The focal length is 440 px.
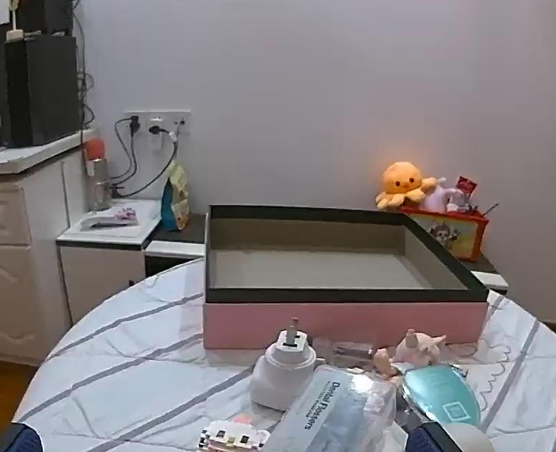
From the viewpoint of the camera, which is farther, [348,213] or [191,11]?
[191,11]

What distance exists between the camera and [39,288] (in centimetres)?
117.4

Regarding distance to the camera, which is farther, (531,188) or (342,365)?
(531,188)

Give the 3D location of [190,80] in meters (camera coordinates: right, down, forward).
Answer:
(-0.293, -0.519, 1.470)

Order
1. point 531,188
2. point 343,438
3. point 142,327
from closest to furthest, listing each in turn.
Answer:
point 343,438 < point 142,327 < point 531,188

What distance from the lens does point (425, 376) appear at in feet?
0.94

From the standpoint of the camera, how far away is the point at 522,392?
337 millimetres

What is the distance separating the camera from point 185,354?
1.175ft

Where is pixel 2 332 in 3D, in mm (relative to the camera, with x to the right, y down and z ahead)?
(-919, 332, 1227)

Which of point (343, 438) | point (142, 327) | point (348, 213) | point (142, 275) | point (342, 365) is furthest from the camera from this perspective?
point (142, 275)

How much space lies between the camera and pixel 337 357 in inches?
14.25

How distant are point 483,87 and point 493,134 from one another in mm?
178

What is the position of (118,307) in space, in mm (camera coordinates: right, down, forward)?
(-161, 80, 418)

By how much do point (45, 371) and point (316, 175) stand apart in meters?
1.33

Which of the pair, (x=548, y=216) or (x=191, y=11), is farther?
(x=548, y=216)

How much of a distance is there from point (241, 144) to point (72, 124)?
604mm

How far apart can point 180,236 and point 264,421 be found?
1152mm

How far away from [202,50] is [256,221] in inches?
42.32

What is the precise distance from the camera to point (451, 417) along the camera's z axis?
0.25m

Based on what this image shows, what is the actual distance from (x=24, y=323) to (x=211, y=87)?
1018 mm

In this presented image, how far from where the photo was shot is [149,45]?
142.8 cm

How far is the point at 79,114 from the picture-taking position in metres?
1.43

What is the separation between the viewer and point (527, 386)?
34.5cm
